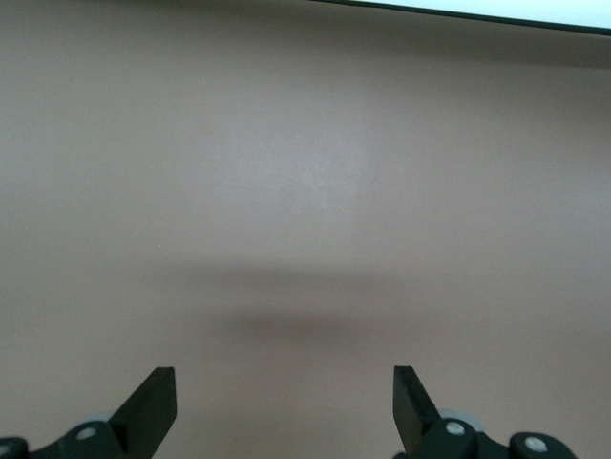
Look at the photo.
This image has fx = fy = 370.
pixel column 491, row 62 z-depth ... 0.519m.
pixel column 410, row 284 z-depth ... 0.536m.
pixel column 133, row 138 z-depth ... 0.505m.
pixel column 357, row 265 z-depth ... 0.531m.
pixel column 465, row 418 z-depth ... 0.550m.
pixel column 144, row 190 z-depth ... 0.511m.
